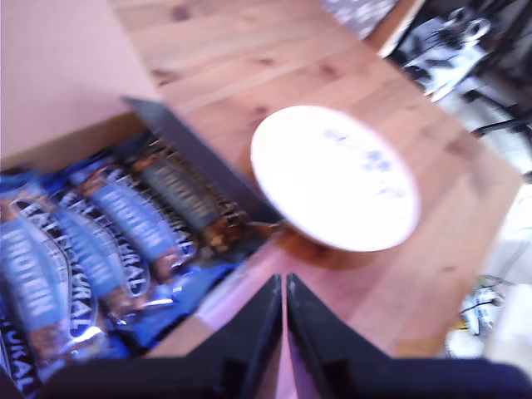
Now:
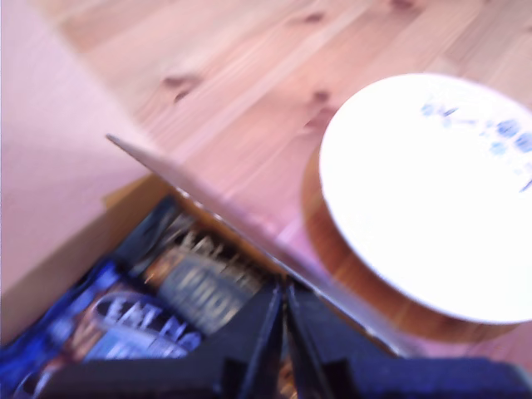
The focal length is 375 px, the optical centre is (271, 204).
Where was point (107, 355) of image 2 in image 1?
[107, 195]
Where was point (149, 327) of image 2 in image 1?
[135, 187]
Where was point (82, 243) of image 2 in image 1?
[106, 128]
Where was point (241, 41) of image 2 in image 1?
[212, 62]
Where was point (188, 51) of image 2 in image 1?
[173, 57]
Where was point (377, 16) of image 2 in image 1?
[310, 72]
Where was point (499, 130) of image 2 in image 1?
[370, 155]
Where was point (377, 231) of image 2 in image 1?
[282, 191]
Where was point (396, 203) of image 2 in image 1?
[298, 180]
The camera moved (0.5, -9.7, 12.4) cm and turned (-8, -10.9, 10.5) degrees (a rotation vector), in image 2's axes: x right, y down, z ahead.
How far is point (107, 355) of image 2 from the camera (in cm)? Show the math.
Match in image 1: (107, 195)
Lens distortion: small
Without the rotation = (107, 195) rotated by (8, 10.9, -10.5) degrees = (182, 167)
Shift in y = 167 - 355 = -188 px
Pixels from centre = 167 - 204 = -37 px
Depth = (focal length * move down - pixels from centre * move ahead) / shift = (375 * (-9.7) - (-37) * 12.4) / (-188) = (-3637.5 - (-458.8)) / (-188) = -3178.7 / (-188) = 16.9 cm
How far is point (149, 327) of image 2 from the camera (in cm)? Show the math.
Match in image 1: (135, 187)
Lens distortion: small
Without the rotation = (135, 187) rotated by (8, 10.9, -10.5) degrees = (205, 154)
Shift in y = 154 - 327 = -173 px
Pixels from centre = 154 - 204 = -50 px
Depth = (focal length * move down - pixels from centre * move ahead) / shift = (375 * (-9.7) - (-50) * 12.4) / (-173) = (-3637.5 - (-620)) / (-173) = -3017.5 / (-173) = 17.4 cm
